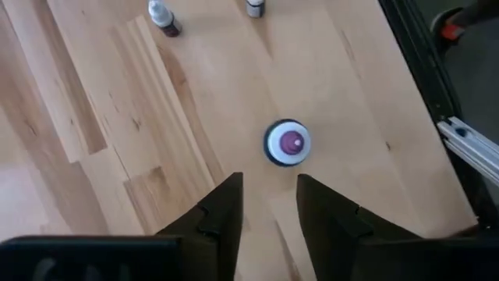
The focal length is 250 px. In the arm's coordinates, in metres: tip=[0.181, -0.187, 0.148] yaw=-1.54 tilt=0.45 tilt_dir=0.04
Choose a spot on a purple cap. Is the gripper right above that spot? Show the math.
Purple cap: pixel (291, 140)
Going straight down, the gripper lands at: (263, 175)
Error right in the picture ≈ 0.015 m
Error up in the picture ≈ 0.025 m
Picture right, in the arm's axes = (cos(yaw), sin(yaw)) = (cos(-1.54), sin(-1.54)) = (0.031, -1.000)
Picture up, in the arm's axes = (-sin(yaw), cos(yaw)) = (1.000, 0.031)
Move = error right × picture right + error up × picture up = 0.015 × (0.031, -1.000) + 0.025 × (1.000, 0.031) = (0.025, -0.014) m
New position = tip + move = (0.181, -0.187) + (0.025, -0.014) = (0.206, -0.201) m
Distance to move = √(0.025² + (-0.014)²) = 0.029 m
Lined up (within 0.02 m)? 0.029 ≥ 0.02, so no
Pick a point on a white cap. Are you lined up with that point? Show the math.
White cap: pixel (161, 16)
Going straight down, the gripper lands at: (263, 175)
Error right in the picture ≈ -0.090 m
Error up in the picture ≈ 0.141 m
Picture right, in the arm's axes = (cos(yaw), sin(yaw)) = (cos(-1.54), sin(-1.54)) = (0.031, -1.000)
Picture up, in the arm's axes = (-sin(yaw), cos(yaw)) = (1.000, 0.031)
Move = error right × picture right + error up × picture up = -0.090 × (0.031, -1.000) + 0.141 × (1.000, 0.031) = (0.138, 0.094) m
New position = tip + move = (0.181, -0.187) + (0.138, 0.094) = (0.319, -0.093) m
Distance to move = √(0.138² + 0.094²) = 0.167 m
Lined up (within 0.02 m)? 0.167 ≥ 0.02, so no
